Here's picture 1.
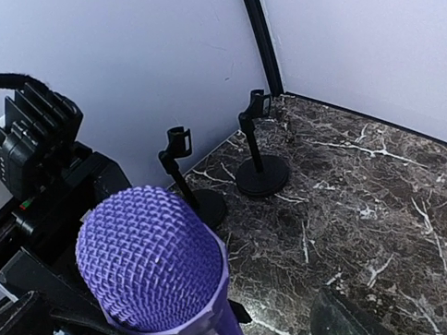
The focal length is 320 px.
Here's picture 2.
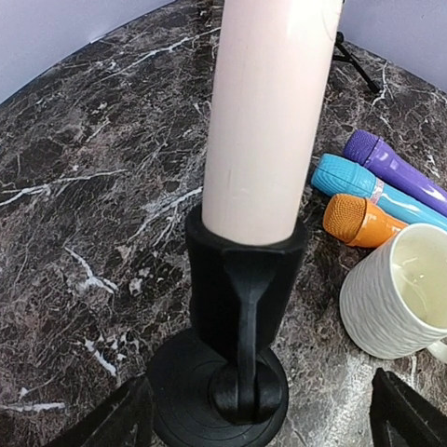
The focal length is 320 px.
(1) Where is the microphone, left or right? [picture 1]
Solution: Left.
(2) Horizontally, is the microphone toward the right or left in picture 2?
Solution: Right.
